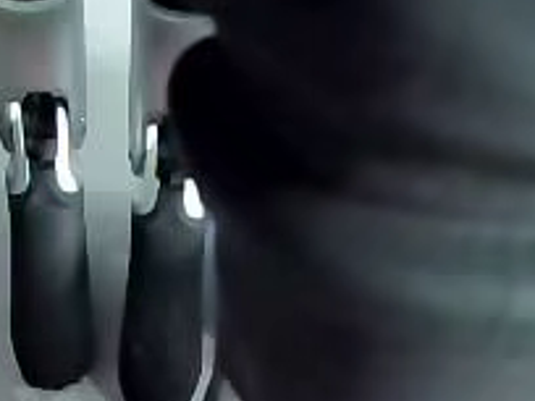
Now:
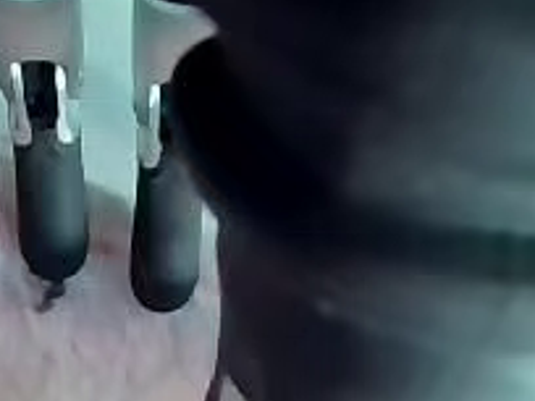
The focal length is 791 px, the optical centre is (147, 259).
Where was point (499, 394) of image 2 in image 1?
on the gripper
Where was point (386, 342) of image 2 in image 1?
on the gripper
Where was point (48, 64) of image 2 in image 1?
moved
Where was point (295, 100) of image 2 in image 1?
on the gripper
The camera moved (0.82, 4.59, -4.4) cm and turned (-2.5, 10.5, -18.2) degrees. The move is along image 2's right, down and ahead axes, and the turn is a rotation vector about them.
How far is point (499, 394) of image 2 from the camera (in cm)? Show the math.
In image 1: it moves with the camera, so can't triangulate
Depth by eye ~ 6.3 cm
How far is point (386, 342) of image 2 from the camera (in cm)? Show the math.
In image 1: it moves with the camera, so can't triangulate
Depth by eye ~ 6.0 cm
